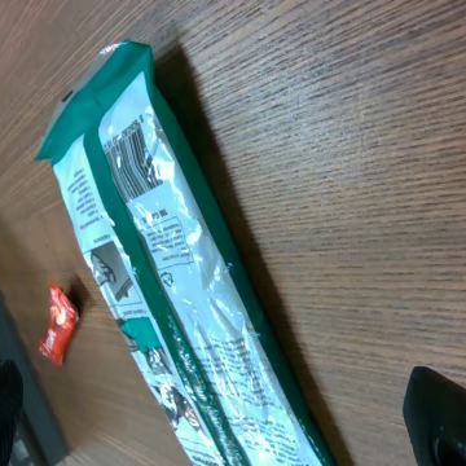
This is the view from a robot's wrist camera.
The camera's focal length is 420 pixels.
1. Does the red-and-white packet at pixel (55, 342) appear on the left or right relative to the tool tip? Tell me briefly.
Left for the red-and-white packet at pixel (55, 342).
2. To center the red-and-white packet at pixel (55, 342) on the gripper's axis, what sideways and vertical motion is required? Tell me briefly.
Move the gripper 0.15m to the left and 0.18m down.
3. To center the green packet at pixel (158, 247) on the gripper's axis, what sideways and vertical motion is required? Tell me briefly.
Move 0.03m to the left and 0.02m down.
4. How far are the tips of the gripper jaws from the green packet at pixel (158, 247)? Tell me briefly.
I'd put it at 0.12m.
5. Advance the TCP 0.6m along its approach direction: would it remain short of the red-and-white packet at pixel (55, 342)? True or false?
false
